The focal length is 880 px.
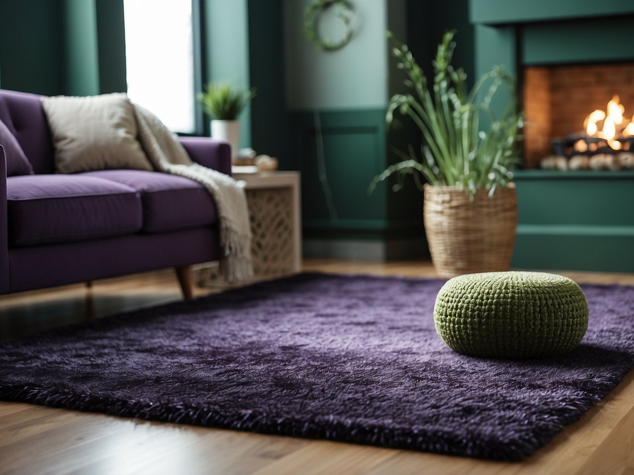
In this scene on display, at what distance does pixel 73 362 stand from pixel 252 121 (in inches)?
118

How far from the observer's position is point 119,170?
11.3 ft

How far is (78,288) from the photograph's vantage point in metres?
4.08

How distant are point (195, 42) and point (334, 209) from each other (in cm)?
128

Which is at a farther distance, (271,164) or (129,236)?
(271,164)

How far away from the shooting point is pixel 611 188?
14.2ft

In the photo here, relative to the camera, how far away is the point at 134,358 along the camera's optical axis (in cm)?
234

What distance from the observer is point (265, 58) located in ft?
17.1

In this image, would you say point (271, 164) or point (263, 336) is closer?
point (263, 336)

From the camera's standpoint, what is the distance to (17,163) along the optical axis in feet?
10.1

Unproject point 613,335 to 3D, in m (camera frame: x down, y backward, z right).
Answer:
(0.28, -2.53, 0.85)

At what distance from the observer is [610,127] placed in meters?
4.54

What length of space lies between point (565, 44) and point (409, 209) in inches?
55.9

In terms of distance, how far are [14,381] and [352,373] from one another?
80 centimetres

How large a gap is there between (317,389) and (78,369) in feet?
2.15

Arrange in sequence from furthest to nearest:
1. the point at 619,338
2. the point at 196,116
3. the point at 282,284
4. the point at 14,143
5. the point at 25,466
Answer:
the point at 196,116 > the point at 282,284 > the point at 14,143 > the point at 619,338 > the point at 25,466

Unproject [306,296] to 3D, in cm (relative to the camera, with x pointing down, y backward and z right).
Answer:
(23, -348, -4)

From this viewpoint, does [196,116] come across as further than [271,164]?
Yes

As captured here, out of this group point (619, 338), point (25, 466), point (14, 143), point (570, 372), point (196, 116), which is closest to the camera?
point (25, 466)

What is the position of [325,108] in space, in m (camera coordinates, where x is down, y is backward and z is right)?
(-0.77, -5.27, 0.05)

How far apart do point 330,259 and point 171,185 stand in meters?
2.08

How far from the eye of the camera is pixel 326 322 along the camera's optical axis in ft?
9.36

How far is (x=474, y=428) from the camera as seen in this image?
63.7 inches
